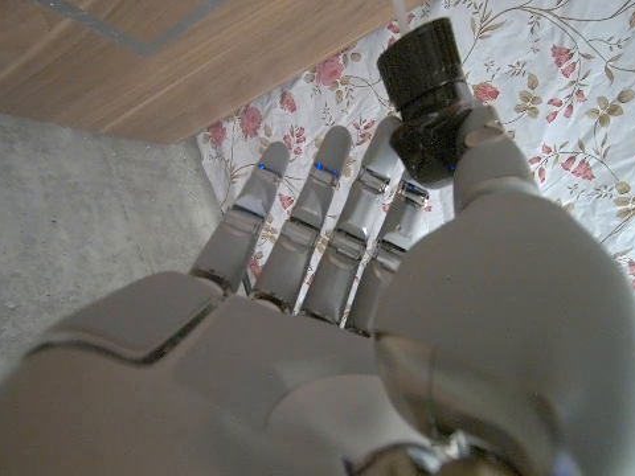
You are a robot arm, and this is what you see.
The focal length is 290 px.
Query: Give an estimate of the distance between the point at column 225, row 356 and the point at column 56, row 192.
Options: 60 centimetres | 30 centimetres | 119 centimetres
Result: 60 centimetres
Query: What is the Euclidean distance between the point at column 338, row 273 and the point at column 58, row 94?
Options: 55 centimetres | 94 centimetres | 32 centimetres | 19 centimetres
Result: 55 centimetres
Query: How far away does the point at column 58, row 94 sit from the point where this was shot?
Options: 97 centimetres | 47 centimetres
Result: 47 centimetres
